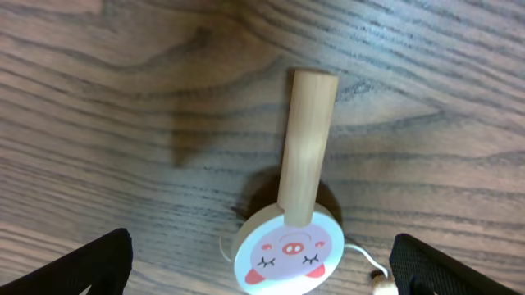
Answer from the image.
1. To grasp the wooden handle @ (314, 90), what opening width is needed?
1.5 cm
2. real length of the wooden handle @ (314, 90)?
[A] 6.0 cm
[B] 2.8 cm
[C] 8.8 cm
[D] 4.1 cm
[A] 6.0 cm
